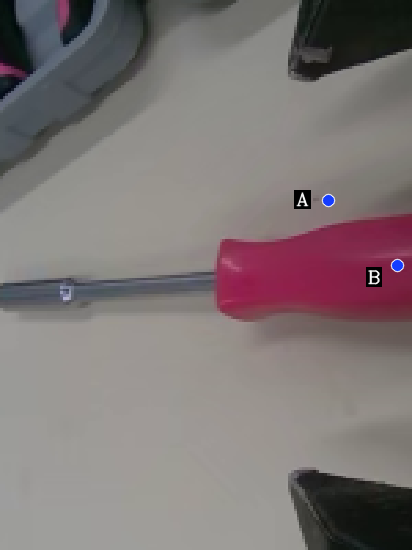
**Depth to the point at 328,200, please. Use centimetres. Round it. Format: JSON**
{"estimate_cm": 13}

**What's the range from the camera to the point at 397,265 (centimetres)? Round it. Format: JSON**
{"estimate_cm": 10}

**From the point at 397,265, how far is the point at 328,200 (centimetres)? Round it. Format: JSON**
{"estimate_cm": 4}

